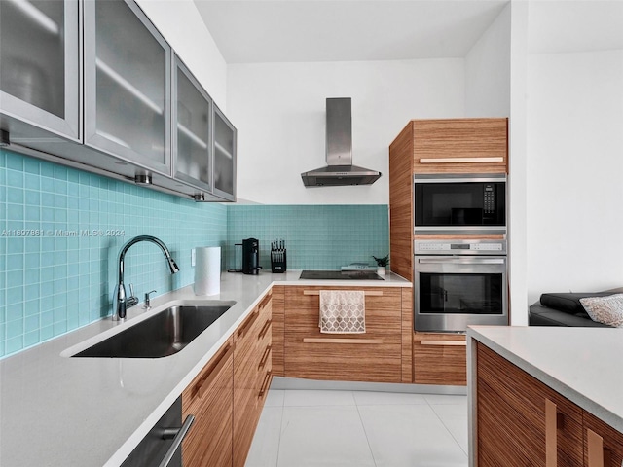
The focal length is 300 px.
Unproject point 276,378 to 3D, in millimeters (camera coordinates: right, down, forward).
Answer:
(-282, 1187, 2479)

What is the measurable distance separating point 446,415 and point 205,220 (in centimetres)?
234

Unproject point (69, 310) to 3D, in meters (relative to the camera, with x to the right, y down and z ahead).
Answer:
(-0.91, 0.29, 1.14)

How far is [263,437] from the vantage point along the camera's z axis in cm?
187

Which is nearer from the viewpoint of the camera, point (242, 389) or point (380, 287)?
point (242, 389)

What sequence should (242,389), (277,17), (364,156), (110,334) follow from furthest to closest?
(364,156), (277,17), (242,389), (110,334)

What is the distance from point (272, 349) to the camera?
2410 mm

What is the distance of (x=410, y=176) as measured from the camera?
7.76 feet

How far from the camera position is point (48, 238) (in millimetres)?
1058

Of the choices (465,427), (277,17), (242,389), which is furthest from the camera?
(277,17)

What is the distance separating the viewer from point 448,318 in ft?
7.66

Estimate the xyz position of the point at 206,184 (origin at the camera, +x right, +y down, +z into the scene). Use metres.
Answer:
(-0.59, -0.28, 1.72)

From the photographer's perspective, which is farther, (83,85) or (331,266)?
(331,266)

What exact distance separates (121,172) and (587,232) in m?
3.79

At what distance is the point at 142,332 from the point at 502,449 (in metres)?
1.45

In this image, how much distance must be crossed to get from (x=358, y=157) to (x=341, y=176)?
1.71 feet

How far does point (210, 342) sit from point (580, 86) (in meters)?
3.90

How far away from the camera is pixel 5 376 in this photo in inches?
30.9

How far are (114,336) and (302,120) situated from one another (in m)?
2.50

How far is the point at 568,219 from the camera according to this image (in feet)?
9.52

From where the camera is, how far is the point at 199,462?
35.4 inches

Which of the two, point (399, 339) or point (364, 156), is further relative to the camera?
point (364, 156)

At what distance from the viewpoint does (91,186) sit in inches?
50.1
